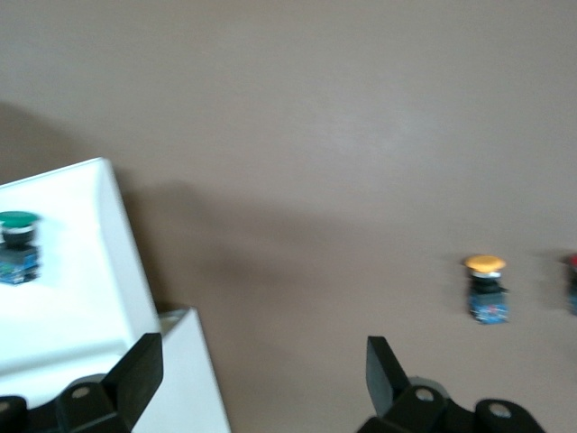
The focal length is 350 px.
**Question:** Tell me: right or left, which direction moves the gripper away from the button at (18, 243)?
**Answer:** right

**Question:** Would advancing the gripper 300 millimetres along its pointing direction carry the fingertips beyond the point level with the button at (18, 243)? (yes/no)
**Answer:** yes

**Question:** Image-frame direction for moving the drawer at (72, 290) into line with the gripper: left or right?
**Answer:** right

